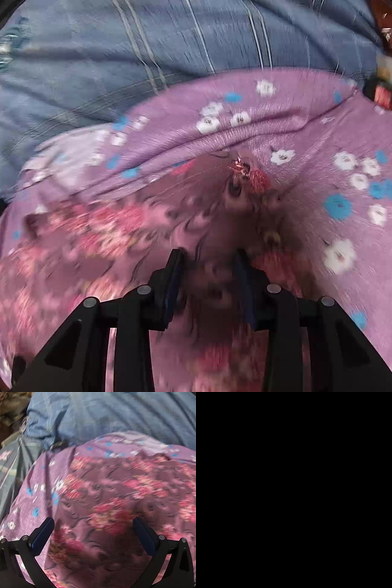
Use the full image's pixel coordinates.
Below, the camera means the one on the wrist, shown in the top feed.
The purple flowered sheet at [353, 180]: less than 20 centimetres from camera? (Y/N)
Y
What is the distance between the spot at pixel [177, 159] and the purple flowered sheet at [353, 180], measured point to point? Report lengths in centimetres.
16.0 centimetres
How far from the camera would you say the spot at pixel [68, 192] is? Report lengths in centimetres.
19.4 centimetres
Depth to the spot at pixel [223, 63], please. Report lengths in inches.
7.6 inches
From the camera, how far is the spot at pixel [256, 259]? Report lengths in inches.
4.1 inches
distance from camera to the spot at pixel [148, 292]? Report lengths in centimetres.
7.3 centimetres
